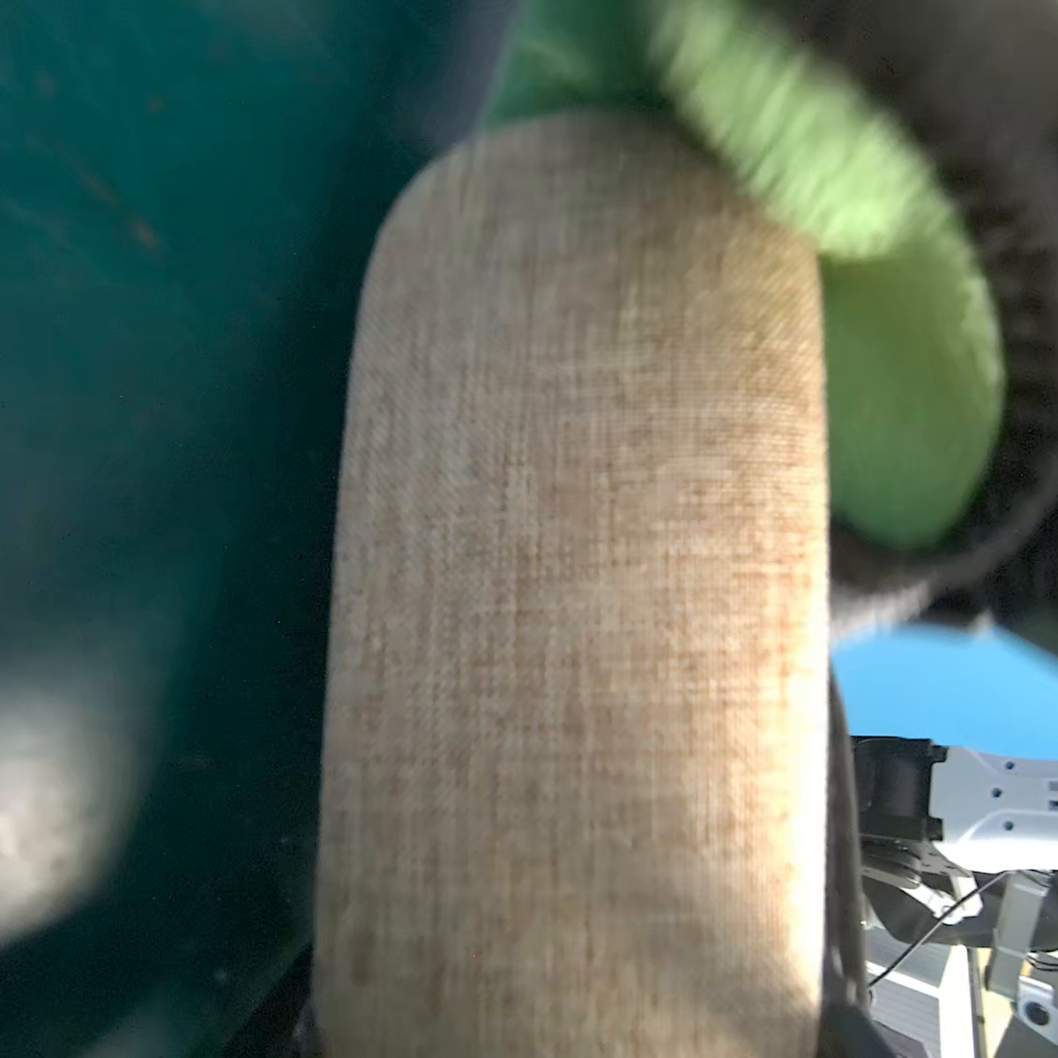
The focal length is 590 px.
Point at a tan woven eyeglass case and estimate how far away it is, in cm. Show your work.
Position in the image: (570, 894)
Endpoints: (335, 583), (826, 593)
Span in the image = √((826 - 335)² + (593 - 583)²) = 491 px
True span ≈ 5.6 cm
Distance from the camera = focal length · true span / span in the image = 590 · 5.6 / 491 = 6.7 cm
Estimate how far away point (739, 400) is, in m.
0.062
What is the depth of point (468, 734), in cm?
6.5
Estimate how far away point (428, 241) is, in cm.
6.7
